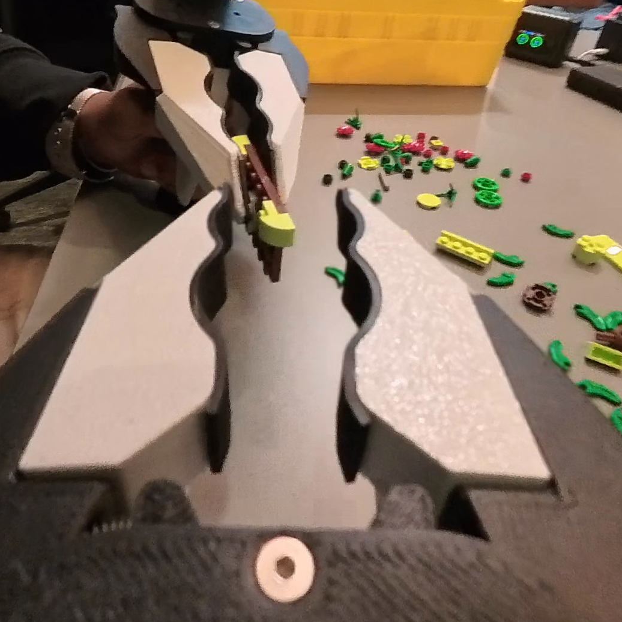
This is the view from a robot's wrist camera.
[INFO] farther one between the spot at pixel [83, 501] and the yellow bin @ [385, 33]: The yellow bin @ [385, 33].
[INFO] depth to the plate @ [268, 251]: 167 millimetres.
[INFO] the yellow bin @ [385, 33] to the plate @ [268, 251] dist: 402 millimetres.
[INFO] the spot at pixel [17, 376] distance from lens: 76 millimetres.
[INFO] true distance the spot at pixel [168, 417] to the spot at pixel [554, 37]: 709 millimetres.
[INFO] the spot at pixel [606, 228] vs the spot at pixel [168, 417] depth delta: 267 millimetres.
